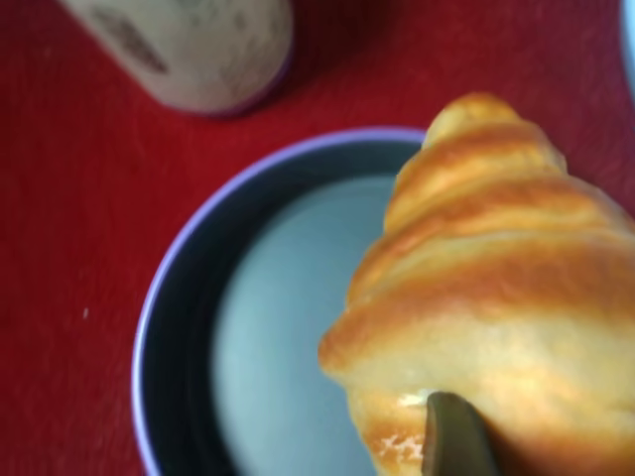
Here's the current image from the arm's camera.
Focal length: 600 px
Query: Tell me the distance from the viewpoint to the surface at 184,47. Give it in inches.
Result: 6.9
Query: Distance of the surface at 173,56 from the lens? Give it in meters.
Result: 0.179
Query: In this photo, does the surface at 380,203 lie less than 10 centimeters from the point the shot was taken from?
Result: nope
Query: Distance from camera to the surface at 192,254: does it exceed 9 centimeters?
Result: yep
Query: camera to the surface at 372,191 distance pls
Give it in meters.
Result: 0.210
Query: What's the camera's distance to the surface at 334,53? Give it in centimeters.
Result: 22.9
